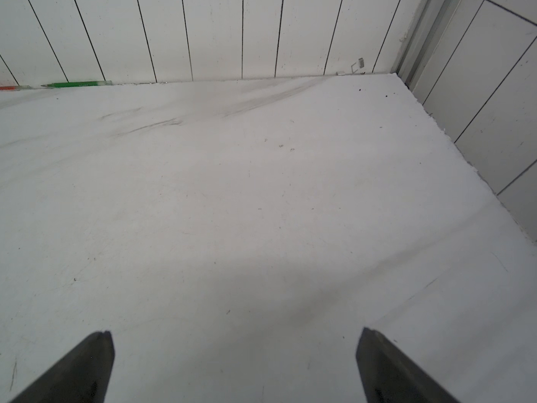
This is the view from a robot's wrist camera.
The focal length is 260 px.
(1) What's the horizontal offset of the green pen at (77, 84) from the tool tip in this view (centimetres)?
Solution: For the green pen at (77, 84): 23.9 centimetres to the left.
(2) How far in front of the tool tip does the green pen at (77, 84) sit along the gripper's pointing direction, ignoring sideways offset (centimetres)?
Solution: Approximately 35.4 centimetres.
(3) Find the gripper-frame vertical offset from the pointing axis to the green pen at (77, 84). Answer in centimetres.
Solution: The gripper's vertical error to the green pen at (77, 84), expressed in its own frame, is 5.9 centimetres up.
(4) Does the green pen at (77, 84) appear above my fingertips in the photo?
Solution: Yes.
